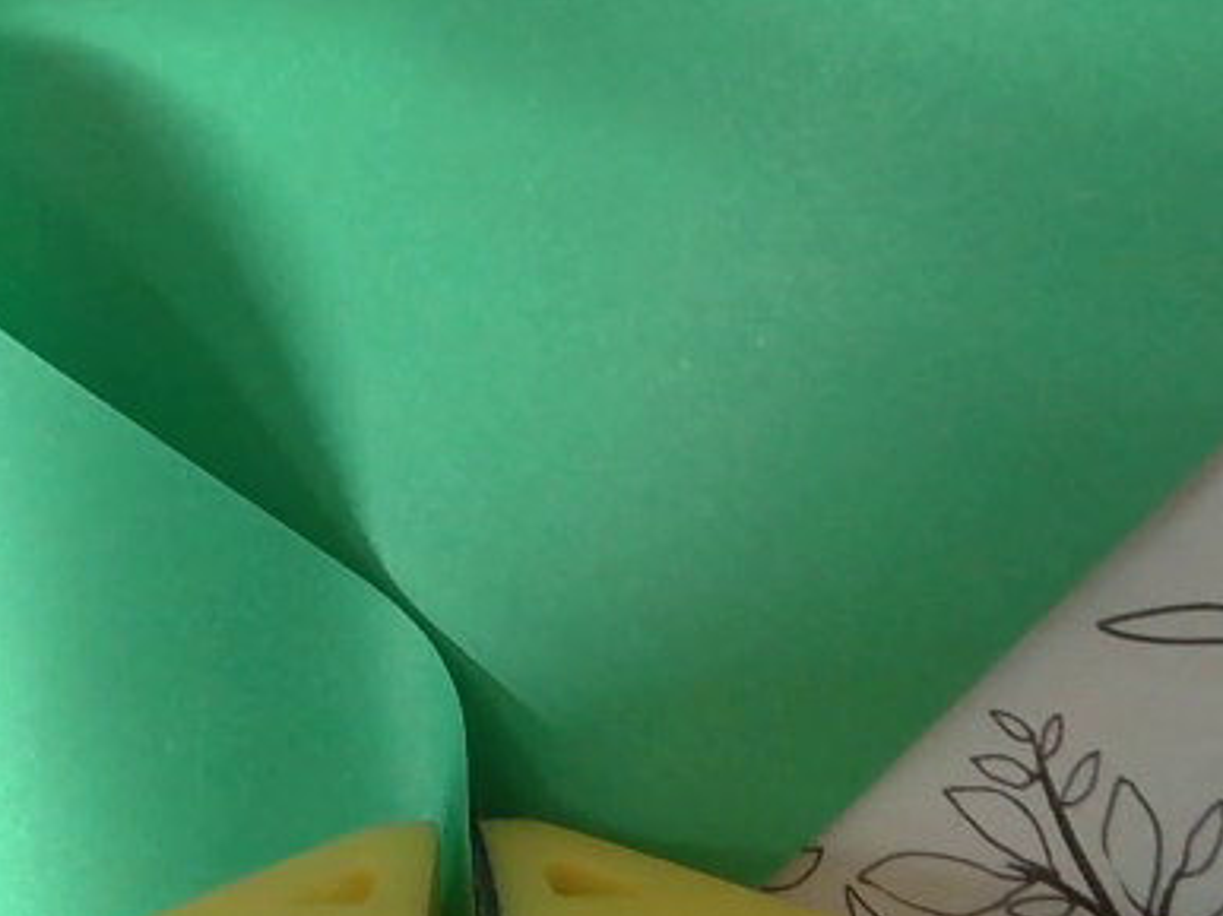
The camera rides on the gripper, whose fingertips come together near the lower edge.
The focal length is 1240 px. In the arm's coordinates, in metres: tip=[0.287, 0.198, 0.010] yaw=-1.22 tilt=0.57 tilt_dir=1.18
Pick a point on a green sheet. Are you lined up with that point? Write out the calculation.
Green sheet: at (584, 188)
Spot straight below the gripper: (465, 873)
Error right in the picture: about 0.011 m
Error up in the picture: about 0.050 m
Picture right, in the arm's axes = (cos(yaw), sin(yaw)) = (cos(-1.22), sin(-1.22)) = (0.344, -0.939)
Picture up, in the arm's axes = (-sin(yaw), cos(yaw)) = (0.939, 0.344)
Move = error right * picture right + error up * picture up = 0.011 * (0.344, -0.939) + 0.050 * (0.939, 0.344) = (0.051, 0.007) m
Target = tip + move = (0.287, 0.198) + (0.051, 0.007) = (0.338, 0.205) m
Distance to move = sqrt(0.051^2 + 0.007^2) = 0.051 m
Lined up (within 0.02 m)? 0.051 >= 0.02, so no
